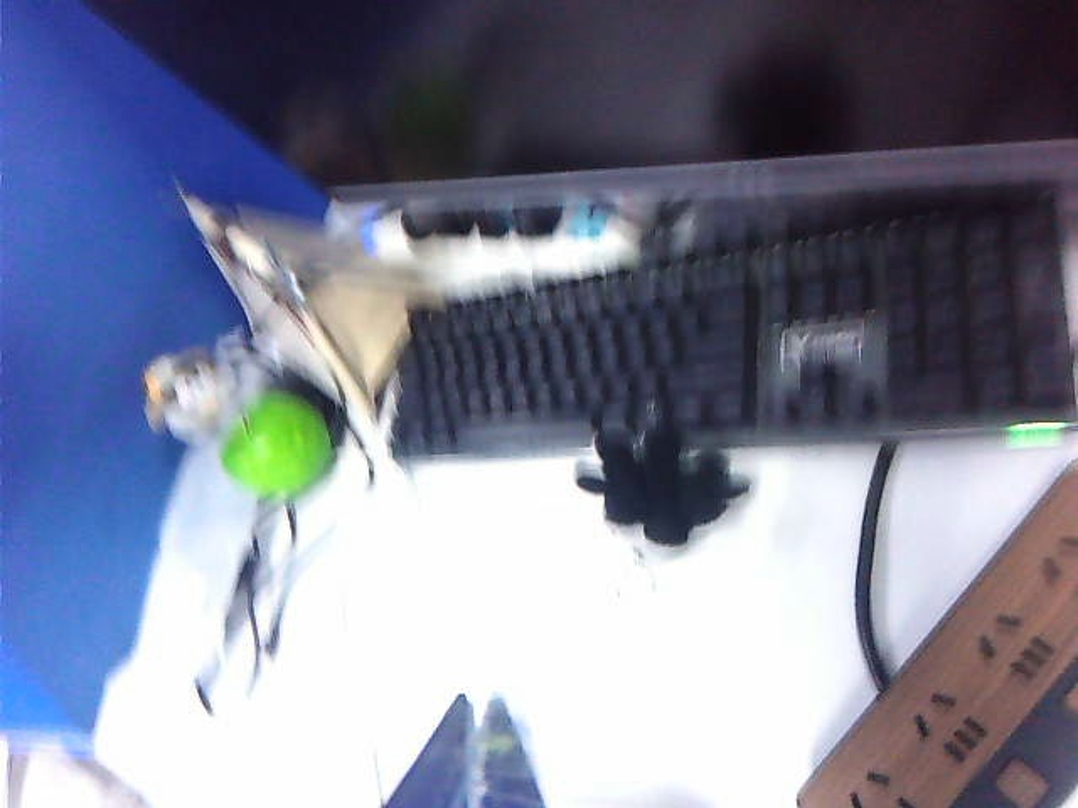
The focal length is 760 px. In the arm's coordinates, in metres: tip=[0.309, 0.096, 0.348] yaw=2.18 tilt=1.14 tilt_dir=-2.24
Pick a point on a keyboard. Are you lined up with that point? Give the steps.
Keyboard: at (725, 345)
Where the gripper would land if lowered straight down: (930, 800)
Error right in the image ≈ -0.051 m
Error up in the image ≈ 0.224 m
Image right, in the arm's axes = (cos(yaw), sin(yaw)) = (cos(2.18), sin(2.18)) = (-0.572, 0.820)
Image up, in the arm's axes = (-sin(yaw), cos(yaw)) = (-0.820, -0.572)
Move = error right · image right + error up · image up = -0.051 · (-0.572, 0.820) + 0.224 · (-0.820, -0.572) = (-0.155, -0.170) m
Target = tip + move = (0.309, 0.096) + (-0.155, -0.170) = (0.154, -0.074) m
Distance to move = √((-0.155)² + (-0.170)²) = 0.230 m
Lined up (within 0.02 m)? 0.230 ≥ 0.02, so no
